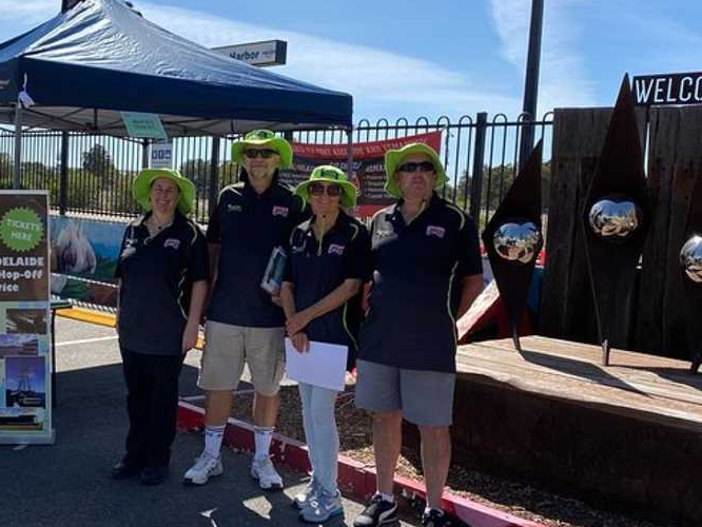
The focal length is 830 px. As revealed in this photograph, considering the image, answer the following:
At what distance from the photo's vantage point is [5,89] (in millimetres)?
5516

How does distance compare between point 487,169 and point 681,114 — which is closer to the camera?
point 681,114

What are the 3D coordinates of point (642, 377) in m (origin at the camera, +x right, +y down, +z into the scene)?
(1.63, 0.64, 4.67)

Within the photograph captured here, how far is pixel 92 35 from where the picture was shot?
22.1 ft

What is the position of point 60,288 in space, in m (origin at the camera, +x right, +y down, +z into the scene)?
(-2.20, 0.19, 6.22)

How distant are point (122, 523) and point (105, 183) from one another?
1091 centimetres

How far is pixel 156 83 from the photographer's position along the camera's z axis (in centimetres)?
616

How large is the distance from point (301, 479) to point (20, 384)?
74.8 inches

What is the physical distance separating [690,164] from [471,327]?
203 centimetres

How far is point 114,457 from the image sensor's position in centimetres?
506

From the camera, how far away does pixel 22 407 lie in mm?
5175

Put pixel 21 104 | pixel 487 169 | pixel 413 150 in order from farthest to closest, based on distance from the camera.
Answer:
pixel 487 169
pixel 21 104
pixel 413 150

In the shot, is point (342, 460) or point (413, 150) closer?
point (413, 150)

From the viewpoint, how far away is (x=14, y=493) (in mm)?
4387

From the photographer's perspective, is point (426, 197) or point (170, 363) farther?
point (170, 363)

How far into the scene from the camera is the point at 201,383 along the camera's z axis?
4569 millimetres

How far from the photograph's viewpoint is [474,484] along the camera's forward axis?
4.64 m

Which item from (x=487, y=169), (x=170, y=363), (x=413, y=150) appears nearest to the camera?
(x=413, y=150)

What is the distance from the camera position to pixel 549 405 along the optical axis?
14.4ft

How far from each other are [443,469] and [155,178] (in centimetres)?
218

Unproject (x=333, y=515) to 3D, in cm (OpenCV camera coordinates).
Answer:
(-9, 130, 422)

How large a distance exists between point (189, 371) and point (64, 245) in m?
7.20

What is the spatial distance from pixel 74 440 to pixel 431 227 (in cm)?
303
